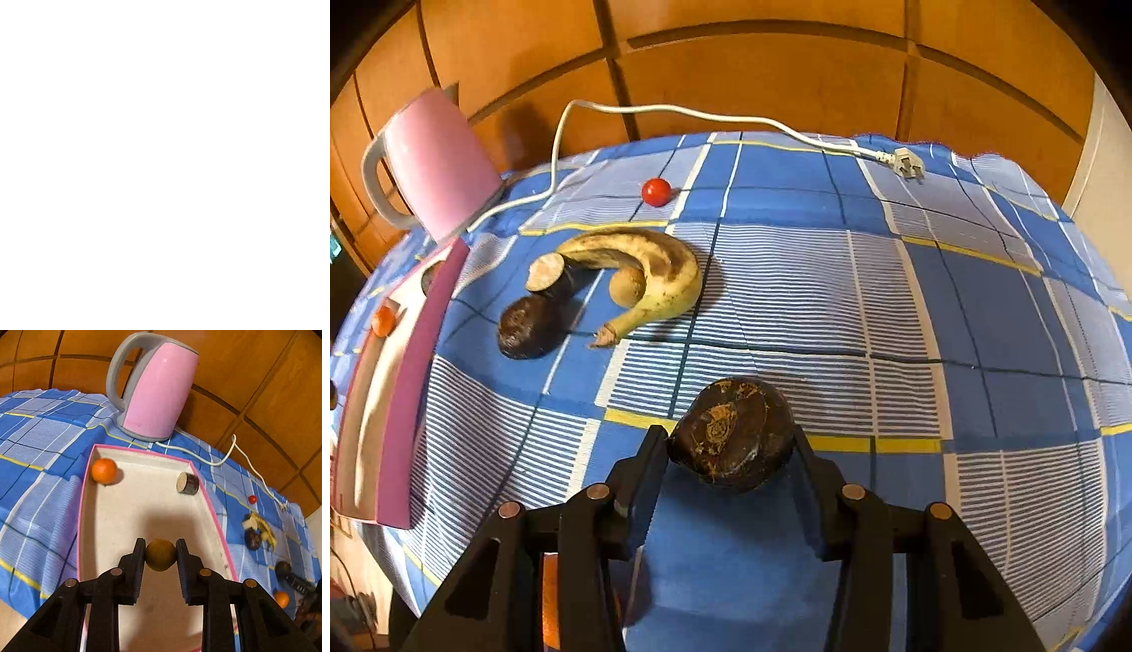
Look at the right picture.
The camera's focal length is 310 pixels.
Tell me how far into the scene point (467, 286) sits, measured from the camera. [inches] About 7.3 inches.
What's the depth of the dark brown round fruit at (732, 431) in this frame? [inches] About 4.0 inches.
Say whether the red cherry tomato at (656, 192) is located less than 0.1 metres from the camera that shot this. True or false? False.
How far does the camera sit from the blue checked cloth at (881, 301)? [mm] About 165 millimetres.
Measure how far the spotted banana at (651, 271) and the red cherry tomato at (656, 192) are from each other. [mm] About 113 millimetres.
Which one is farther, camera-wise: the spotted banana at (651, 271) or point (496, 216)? Point (496, 216).
